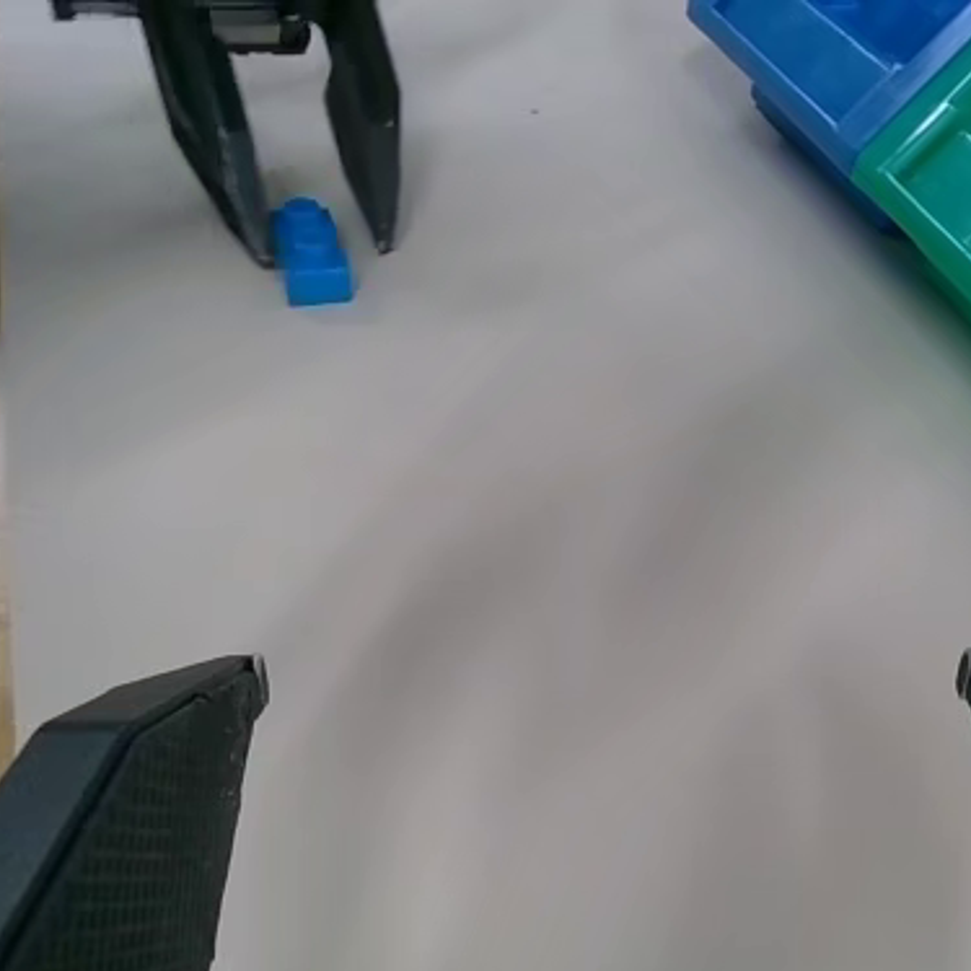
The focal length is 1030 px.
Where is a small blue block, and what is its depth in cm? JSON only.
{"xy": [312, 260], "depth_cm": 24.9}
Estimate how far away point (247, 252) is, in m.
0.27
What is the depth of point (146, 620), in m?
0.19
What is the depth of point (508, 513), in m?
0.21
